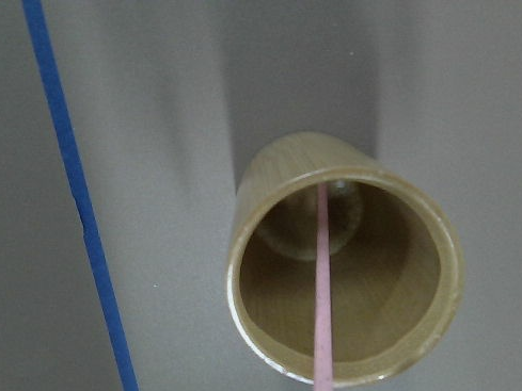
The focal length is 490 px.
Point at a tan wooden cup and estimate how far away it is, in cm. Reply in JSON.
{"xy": [420, 277], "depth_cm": 17.8}
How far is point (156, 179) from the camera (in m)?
0.285
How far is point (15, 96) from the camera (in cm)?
27.0
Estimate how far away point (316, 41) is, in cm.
26.1
